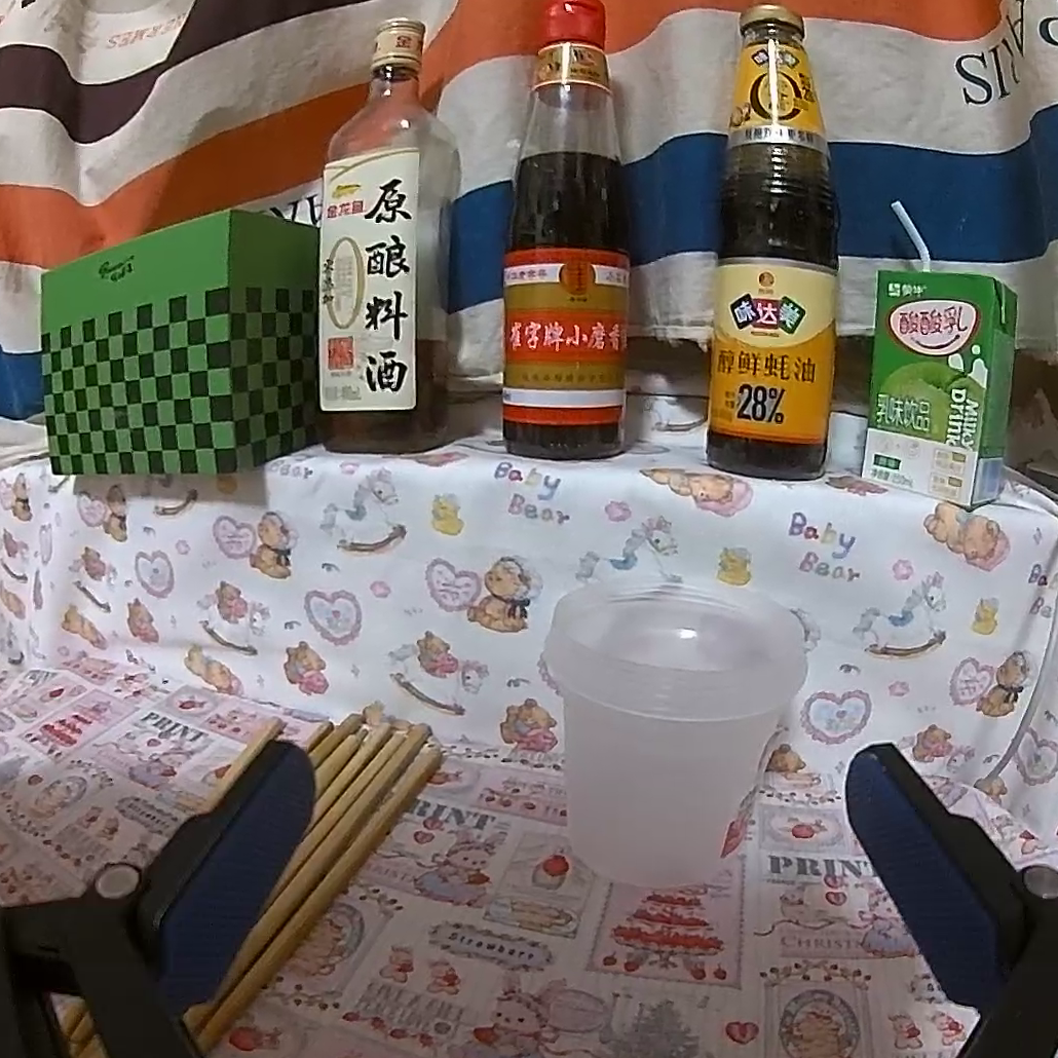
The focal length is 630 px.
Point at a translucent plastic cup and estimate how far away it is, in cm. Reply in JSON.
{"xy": [680, 684], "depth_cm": 19.0}
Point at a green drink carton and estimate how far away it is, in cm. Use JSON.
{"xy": [943, 354], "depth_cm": 24.4}
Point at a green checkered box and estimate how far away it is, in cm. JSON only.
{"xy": [178, 336], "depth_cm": 25.1}
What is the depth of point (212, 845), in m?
0.064
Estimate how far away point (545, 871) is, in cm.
23.3
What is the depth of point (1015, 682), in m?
0.268
